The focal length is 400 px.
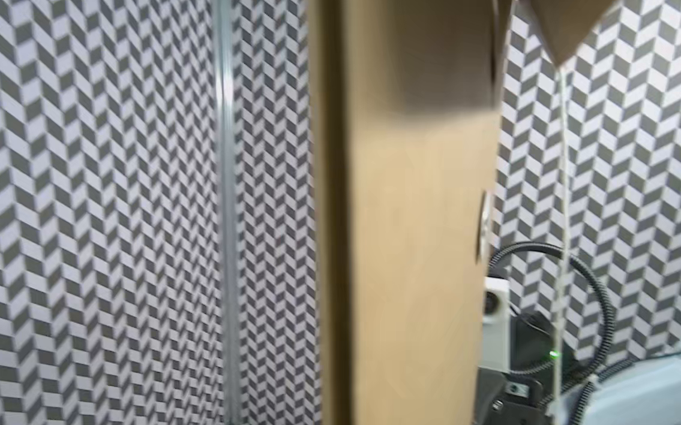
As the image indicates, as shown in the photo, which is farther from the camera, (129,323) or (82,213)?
(129,323)

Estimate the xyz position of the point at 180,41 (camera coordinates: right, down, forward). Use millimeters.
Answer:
(-285, -280, 735)

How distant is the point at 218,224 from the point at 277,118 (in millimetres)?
246

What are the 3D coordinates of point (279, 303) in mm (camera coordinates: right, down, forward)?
(-134, 191, 860)

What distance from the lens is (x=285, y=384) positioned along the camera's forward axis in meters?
0.874

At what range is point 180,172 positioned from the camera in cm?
74.6

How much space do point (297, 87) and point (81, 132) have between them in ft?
1.323

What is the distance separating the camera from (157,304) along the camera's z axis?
0.692 metres

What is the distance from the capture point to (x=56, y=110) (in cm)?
51.0

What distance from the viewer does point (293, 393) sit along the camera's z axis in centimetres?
87.1

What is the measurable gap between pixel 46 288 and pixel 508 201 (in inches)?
27.96

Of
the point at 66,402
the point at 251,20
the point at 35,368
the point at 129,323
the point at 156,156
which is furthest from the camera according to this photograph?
the point at 251,20

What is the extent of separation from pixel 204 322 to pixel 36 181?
0.440 meters

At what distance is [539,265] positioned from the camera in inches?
27.51

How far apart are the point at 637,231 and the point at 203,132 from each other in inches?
30.02

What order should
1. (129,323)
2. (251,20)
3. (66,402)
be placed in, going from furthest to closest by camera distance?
(251,20), (129,323), (66,402)

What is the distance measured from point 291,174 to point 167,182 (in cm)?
24.4

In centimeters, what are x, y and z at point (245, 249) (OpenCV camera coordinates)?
(-20.8, 8.0, 86.8)

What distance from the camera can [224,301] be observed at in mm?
880

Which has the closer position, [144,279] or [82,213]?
[82,213]

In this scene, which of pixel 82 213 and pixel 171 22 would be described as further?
pixel 171 22

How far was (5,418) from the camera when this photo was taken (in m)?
0.445

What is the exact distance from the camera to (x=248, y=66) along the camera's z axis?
835mm
